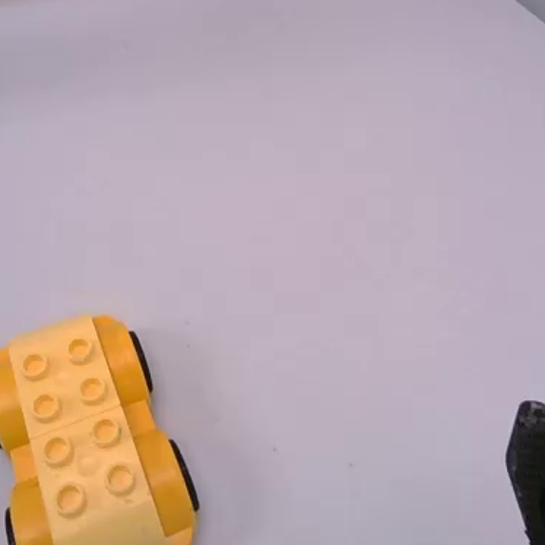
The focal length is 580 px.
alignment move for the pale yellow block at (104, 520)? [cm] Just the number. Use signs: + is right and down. -3.9, +8.7
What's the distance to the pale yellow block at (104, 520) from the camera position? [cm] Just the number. 17.7
